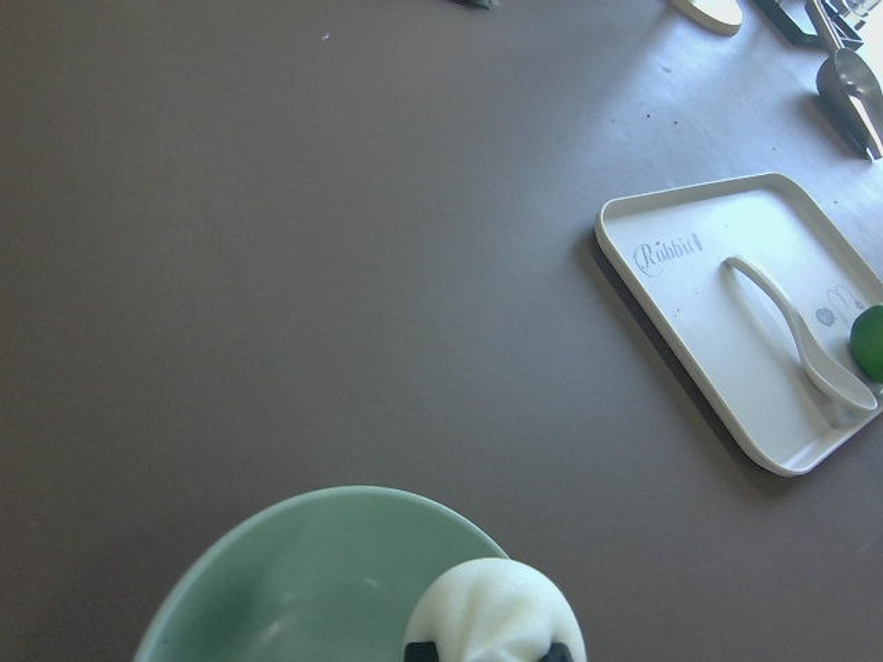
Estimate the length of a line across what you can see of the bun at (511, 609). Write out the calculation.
Actual size ≈ 3.8 cm
Endpoints: (414, 609), (573, 609)
Apparent size = 573 − 414 = 159 px
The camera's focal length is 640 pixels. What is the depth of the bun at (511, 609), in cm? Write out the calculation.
Depth = focal length × actual size ÷ apparent size = 640 × 3.8 ÷ 159 = 15.3 cm
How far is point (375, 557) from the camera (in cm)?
23.6
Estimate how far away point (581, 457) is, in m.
0.340
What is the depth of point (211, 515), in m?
0.246
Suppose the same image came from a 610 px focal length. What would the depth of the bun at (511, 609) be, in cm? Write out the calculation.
Depth = focal length × actual size ÷ apparent size = 610 × 3.8 ÷ 159 = 14.6 cm
